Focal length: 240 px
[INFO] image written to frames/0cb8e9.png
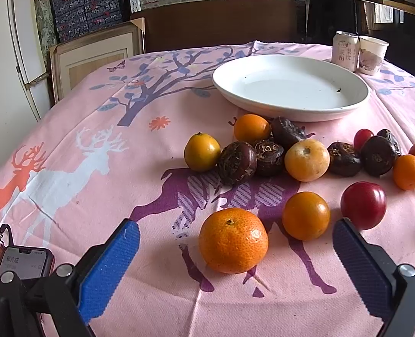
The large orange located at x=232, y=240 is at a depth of 14.1 cm.
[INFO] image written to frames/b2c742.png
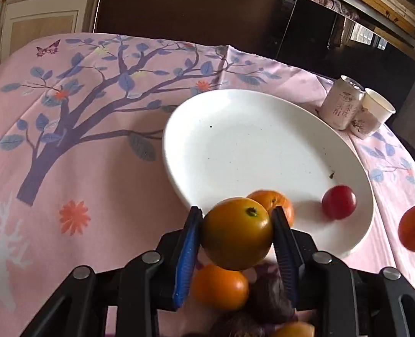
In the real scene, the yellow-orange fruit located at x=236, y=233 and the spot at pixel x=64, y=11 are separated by 117.4 cm, point to point.
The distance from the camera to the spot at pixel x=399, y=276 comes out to 5.5 cm.
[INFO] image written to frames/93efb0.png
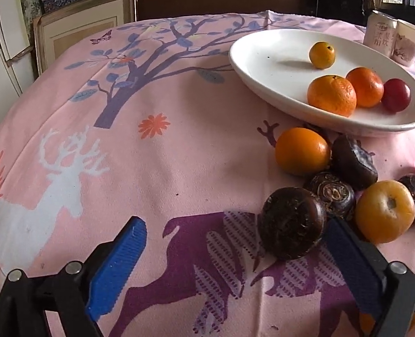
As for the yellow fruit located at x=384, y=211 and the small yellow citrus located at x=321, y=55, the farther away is the small yellow citrus.
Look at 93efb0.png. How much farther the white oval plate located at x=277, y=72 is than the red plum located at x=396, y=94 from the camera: 8.7 cm.
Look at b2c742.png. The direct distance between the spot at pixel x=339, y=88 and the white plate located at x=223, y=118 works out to 22.0 cm.
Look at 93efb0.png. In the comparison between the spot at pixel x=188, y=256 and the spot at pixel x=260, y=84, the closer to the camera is the spot at pixel x=188, y=256.
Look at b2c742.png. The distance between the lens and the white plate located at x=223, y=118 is 30.7 cm.
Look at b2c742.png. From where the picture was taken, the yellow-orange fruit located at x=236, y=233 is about 10.0 cm away.
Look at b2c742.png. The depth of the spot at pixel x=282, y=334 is 13.1 cm.
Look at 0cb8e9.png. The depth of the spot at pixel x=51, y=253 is 17.5 cm.
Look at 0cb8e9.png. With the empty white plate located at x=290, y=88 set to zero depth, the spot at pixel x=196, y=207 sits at -15.8 cm.
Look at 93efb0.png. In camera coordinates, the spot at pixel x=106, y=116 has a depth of 24.0 cm.
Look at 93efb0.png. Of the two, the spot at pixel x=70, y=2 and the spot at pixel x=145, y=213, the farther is the spot at pixel x=70, y=2.
